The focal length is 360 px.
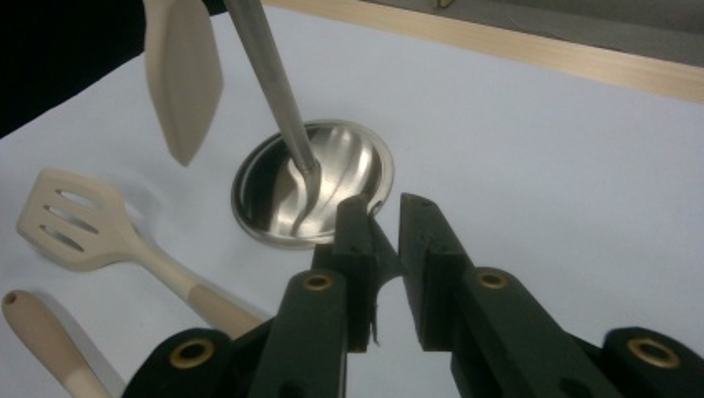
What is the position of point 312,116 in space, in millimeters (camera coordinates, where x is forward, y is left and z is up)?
(376, 39, 87)

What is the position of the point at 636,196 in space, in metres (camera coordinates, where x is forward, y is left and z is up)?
(0.262, -0.210, 0.003)

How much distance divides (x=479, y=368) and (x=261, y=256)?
240mm

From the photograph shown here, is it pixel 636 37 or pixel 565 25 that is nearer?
pixel 636 37

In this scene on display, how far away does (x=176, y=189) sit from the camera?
34.6cm

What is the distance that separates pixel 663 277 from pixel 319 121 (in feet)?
0.97

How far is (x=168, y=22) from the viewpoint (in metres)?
0.20

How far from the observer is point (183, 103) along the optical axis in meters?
0.21

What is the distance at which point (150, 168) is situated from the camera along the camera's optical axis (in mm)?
371

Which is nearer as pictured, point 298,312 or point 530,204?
point 298,312

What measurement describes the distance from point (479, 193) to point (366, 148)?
106 millimetres

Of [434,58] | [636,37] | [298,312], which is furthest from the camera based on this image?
[636,37]

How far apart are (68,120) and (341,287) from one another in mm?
526

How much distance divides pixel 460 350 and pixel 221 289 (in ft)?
0.78

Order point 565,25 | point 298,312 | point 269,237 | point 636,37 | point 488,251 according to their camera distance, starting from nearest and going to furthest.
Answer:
point 298,312 < point 488,251 < point 269,237 < point 636,37 < point 565,25

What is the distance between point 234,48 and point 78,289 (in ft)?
1.14

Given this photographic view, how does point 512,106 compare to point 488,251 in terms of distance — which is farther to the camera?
point 512,106

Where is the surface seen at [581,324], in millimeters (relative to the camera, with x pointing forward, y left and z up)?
(217, -141, -76)

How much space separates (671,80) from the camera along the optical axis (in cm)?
34.1

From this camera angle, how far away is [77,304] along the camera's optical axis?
287 mm

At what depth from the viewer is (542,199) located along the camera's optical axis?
27.4cm

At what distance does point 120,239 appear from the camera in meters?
0.30

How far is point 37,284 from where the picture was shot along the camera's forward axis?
30.5 centimetres
